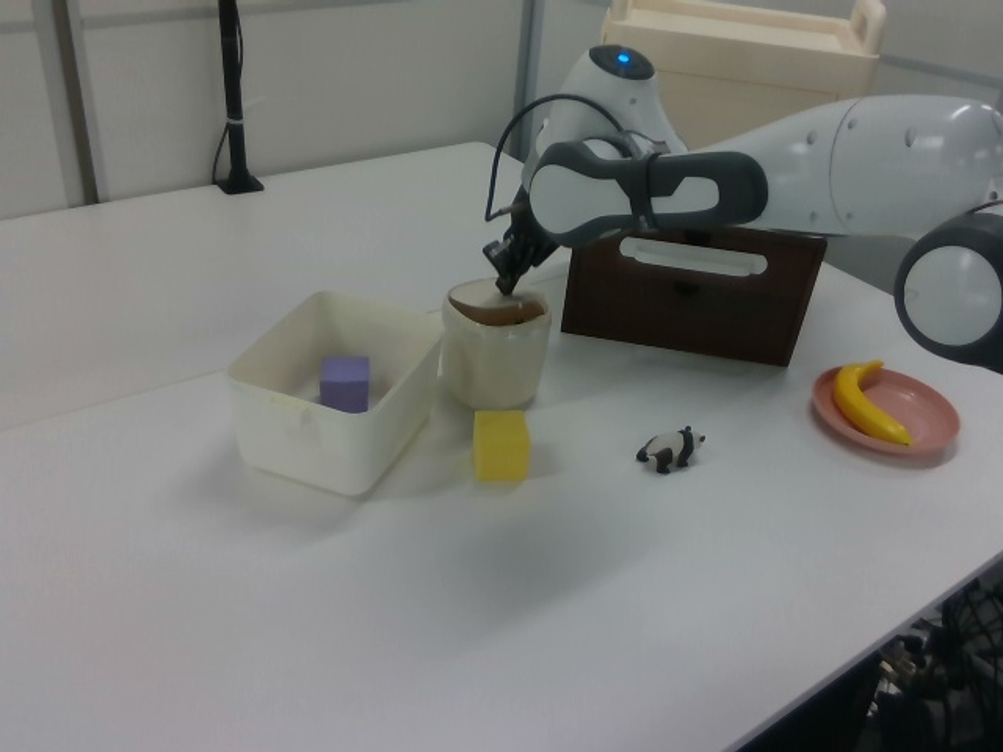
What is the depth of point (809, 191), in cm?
76.0
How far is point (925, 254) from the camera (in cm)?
64.7
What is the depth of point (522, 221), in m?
1.095
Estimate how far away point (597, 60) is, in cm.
94.0
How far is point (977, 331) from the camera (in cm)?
62.5
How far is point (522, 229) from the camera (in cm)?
110.1
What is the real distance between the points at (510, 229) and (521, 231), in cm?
1.7
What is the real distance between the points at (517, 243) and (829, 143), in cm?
44.6
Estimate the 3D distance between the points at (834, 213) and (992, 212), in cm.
12.7
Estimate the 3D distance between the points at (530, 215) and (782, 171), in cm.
37.1
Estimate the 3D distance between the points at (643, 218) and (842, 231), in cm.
16.9
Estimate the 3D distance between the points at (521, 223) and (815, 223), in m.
0.399
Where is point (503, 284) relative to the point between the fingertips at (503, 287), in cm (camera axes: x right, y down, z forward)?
0.0, -0.2, -2.4
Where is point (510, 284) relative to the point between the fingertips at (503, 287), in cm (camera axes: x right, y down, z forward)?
0.8, -0.2, -2.3
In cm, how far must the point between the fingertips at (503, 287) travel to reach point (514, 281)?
2.5
